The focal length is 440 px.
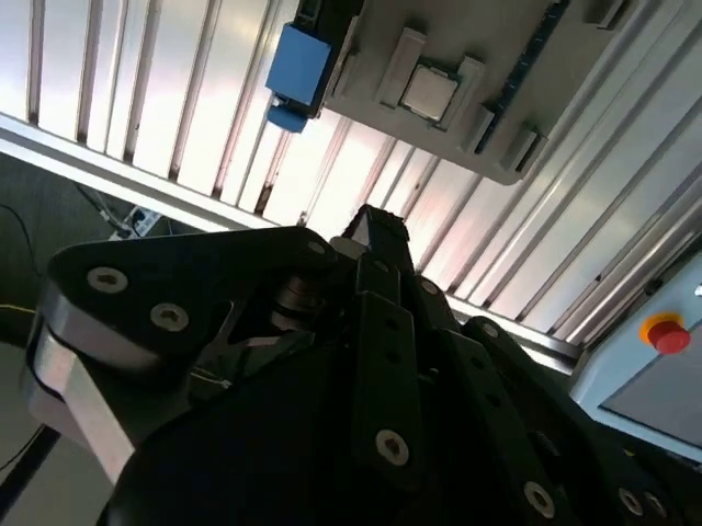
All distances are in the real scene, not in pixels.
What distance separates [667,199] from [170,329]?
42.9 cm

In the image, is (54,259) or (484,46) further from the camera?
(484,46)

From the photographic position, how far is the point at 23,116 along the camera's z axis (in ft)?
1.179

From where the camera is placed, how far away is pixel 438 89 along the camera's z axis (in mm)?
315

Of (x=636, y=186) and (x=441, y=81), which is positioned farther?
(x=636, y=186)

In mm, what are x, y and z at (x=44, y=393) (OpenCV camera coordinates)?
(-56, 25, 80)

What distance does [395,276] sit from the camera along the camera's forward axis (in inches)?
4.86

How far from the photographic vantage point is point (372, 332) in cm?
8.8

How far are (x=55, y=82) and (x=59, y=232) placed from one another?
127.4 cm

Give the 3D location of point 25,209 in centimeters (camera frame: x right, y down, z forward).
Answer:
(-102.9, -16.3, 137.0)

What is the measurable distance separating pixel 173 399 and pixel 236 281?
0.093ft

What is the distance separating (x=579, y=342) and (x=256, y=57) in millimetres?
415

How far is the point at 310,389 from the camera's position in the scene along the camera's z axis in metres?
0.077

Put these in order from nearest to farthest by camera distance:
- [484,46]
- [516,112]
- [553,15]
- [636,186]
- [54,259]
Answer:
[54,259] → [553,15] → [484,46] → [516,112] → [636,186]

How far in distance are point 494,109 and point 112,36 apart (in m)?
0.291

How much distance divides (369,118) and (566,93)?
0.487 ft

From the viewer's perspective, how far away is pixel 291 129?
19.3cm

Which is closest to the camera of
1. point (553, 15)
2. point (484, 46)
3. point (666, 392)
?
point (553, 15)

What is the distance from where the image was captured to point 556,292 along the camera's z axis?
425 millimetres

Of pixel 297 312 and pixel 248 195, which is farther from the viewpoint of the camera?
pixel 248 195

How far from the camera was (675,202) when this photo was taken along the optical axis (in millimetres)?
369

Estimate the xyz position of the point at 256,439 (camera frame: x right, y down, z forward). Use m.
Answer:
(-0.014, 0.026, 0.063)

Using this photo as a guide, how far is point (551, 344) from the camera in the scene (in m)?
0.457
